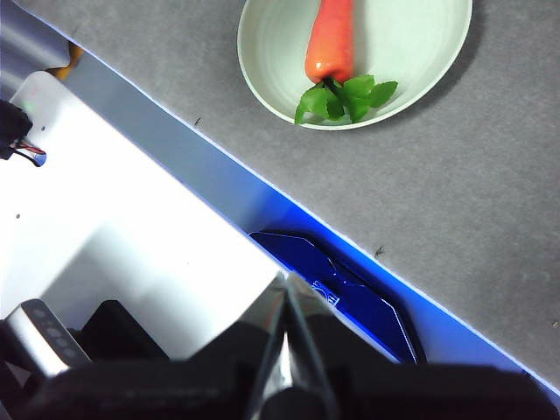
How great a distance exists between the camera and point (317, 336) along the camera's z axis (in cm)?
8.9

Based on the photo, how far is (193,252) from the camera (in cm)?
37.1

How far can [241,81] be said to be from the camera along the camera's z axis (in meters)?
0.39

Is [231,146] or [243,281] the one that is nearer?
[243,281]

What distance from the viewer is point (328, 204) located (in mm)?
341

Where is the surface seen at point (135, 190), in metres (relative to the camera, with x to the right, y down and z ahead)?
(-0.155, -0.019, 0.405)

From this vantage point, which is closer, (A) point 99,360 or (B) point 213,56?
(A) point 99,360

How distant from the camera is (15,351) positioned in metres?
0.33

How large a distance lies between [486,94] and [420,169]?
7.7 cm

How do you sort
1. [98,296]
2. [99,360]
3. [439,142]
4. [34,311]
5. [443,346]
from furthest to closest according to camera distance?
[443,346]
[98,296]
[99,360]
[34,311]
[439,142]

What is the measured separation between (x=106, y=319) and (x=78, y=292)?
0.05m

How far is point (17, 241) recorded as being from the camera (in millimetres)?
447

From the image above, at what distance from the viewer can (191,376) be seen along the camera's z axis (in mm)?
55

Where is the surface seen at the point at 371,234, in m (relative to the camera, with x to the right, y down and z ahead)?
(0.069, 0.022, 0.324)

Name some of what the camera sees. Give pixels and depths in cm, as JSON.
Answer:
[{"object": "carrot", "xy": [332, 39], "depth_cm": 32.2}, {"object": "plate", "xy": [411, 61], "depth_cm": 33.5}, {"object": "blue floor", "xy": [350, 290], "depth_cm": 94.6}]

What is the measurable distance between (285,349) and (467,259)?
218 mm

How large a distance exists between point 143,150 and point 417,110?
0.27m

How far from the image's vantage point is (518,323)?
0.919 ft
